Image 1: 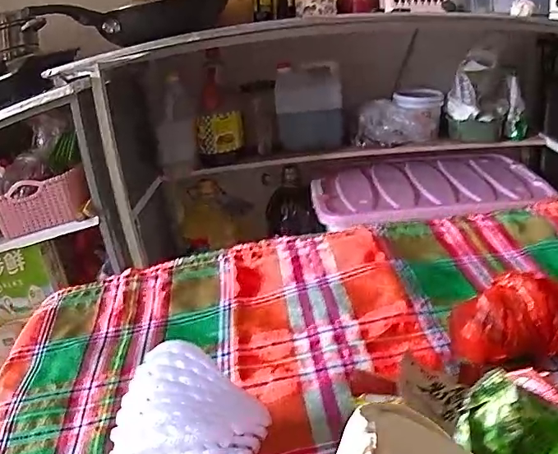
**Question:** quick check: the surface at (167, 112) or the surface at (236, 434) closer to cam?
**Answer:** The surface at (236, 434).

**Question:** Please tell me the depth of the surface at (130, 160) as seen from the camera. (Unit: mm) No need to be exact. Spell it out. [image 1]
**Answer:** One thousand sixty-five millimetres.

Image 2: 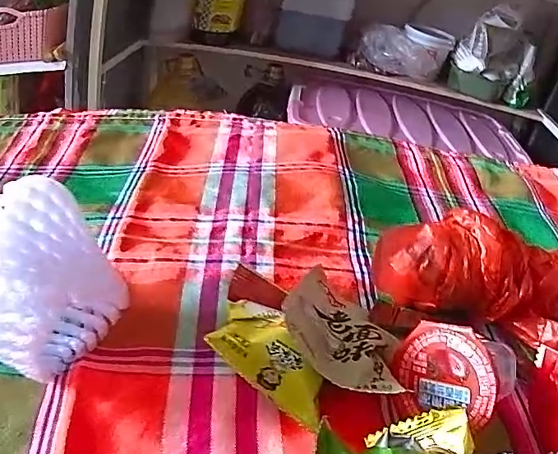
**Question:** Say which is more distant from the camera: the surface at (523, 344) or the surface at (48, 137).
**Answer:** The surface at (48, 137).

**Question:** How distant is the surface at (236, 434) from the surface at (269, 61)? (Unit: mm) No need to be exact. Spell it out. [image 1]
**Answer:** One thousand one hundred fifty-five millimetres.

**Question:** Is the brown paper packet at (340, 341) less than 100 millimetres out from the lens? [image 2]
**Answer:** No.

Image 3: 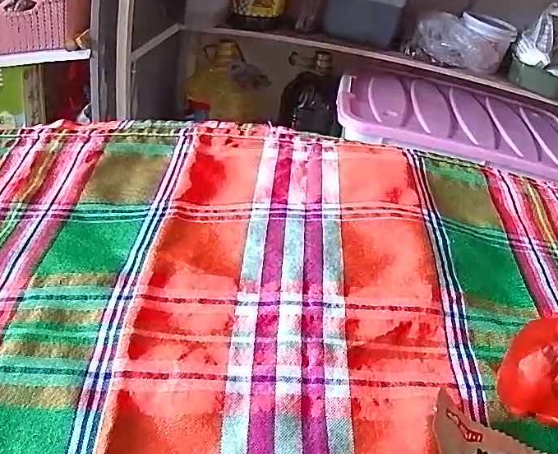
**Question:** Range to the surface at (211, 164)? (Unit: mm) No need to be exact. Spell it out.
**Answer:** Two hundred eighty-one millimetres.

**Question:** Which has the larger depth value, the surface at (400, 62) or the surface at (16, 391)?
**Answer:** The surface at (400, 62).

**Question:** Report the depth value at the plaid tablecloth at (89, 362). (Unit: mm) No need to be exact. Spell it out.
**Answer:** One hundred seventy-one millimetres.

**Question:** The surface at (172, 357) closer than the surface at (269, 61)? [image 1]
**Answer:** Yes.

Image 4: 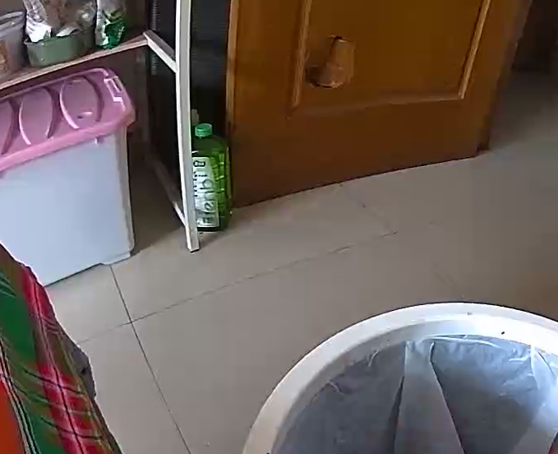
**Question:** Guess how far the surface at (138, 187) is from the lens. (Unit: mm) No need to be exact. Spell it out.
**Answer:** One thousand two hundred fifty-three millimetres.

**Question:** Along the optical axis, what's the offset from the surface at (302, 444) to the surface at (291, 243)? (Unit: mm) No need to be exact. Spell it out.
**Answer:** Eight hundred sixty millimetres.

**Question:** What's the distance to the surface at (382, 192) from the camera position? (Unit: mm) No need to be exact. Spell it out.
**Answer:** One thousand two hundred sixty-eight millimetres.

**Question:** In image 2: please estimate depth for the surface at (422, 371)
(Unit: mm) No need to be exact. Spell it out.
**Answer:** One hundred seventy-seven millimetres.

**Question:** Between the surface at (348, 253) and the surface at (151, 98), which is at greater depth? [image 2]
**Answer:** The surface at (151, 98).

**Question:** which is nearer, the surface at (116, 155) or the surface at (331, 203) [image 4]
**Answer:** The surface at (116, 155).

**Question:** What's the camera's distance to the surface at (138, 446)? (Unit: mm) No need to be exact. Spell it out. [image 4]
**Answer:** Seven hundred millimetres.

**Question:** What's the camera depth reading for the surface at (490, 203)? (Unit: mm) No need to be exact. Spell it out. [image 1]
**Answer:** One thousand four millimetres.

